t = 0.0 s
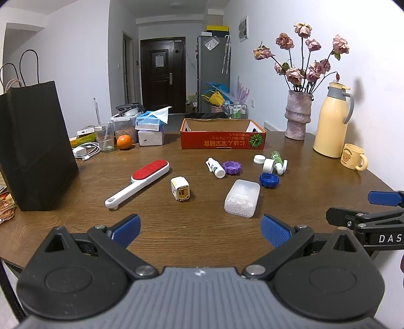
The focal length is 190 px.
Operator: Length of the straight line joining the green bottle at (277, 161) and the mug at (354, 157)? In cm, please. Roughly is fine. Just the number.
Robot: 35
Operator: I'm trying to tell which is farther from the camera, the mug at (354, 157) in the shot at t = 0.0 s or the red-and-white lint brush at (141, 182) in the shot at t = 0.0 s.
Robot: mug
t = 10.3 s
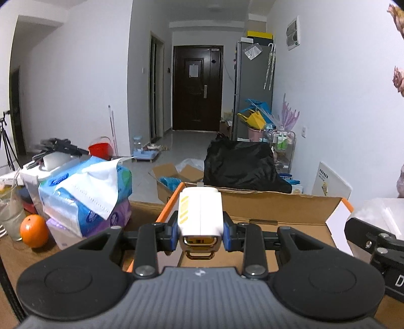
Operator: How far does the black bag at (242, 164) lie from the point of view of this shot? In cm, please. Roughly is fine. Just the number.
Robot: 132
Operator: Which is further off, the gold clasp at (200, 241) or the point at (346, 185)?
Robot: point at (346, 185)
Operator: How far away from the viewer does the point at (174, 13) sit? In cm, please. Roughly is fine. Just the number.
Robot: 294
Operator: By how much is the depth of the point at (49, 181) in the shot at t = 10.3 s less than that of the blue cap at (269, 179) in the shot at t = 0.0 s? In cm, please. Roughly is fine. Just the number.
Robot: 28
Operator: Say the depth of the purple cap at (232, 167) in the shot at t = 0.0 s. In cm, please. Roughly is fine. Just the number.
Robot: 56
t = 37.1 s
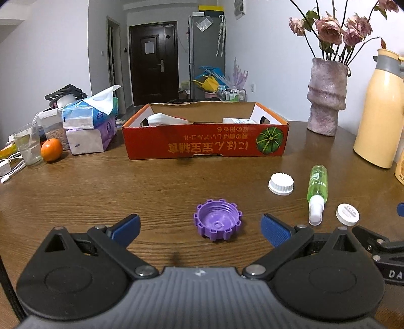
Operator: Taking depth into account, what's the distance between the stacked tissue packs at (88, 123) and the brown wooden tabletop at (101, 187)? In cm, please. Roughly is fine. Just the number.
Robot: 18
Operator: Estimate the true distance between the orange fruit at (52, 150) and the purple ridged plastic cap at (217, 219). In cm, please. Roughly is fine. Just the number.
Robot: 43
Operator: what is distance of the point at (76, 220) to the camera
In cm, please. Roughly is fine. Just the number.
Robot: 22
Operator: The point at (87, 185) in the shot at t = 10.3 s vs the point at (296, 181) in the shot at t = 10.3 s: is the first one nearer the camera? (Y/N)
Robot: Y
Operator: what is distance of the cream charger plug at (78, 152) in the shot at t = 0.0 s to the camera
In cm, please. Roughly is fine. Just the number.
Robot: 65
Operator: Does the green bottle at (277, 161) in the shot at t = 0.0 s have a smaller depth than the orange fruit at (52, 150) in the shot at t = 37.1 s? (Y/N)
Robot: N
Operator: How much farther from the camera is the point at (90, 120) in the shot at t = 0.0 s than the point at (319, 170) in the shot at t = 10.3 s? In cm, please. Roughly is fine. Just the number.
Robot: 148
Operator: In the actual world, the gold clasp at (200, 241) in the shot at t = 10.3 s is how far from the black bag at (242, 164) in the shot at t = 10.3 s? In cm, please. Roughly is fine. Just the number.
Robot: 124
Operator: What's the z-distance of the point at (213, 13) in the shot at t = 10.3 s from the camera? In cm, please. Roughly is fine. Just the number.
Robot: 293
